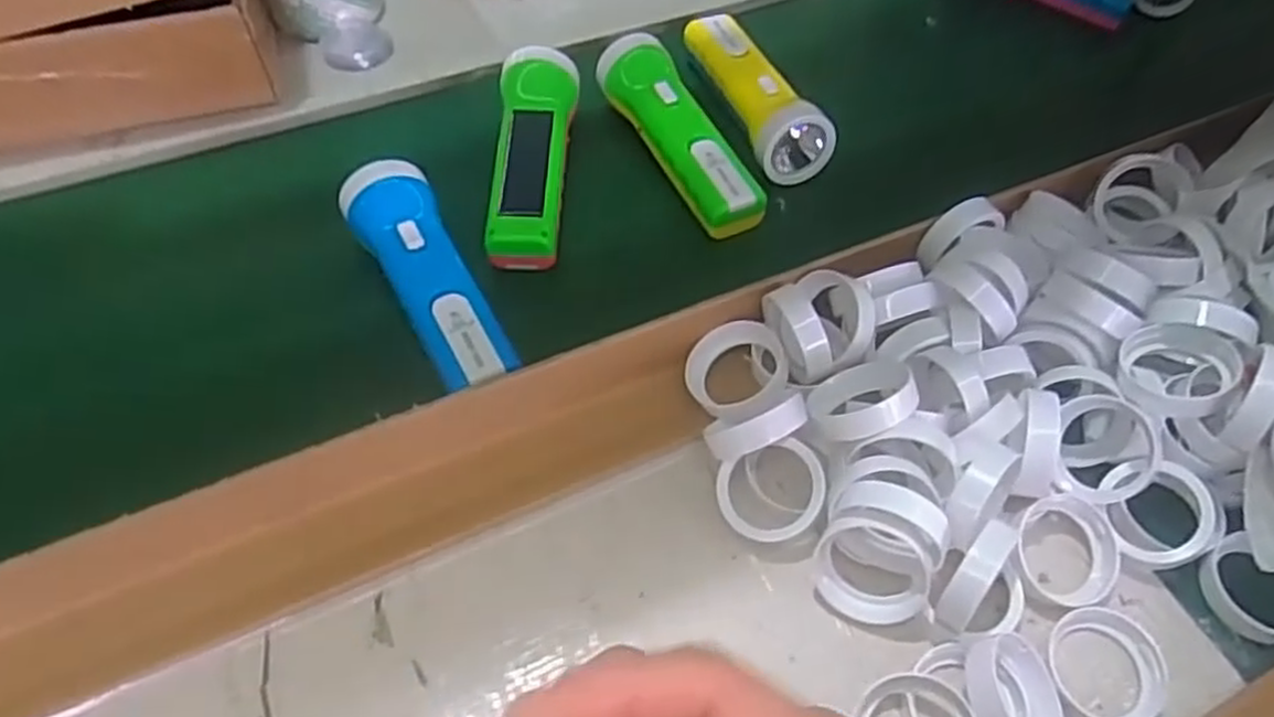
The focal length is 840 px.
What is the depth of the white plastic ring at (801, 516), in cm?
41.7
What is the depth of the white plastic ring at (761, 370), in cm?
45.9
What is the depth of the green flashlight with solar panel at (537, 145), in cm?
55.2
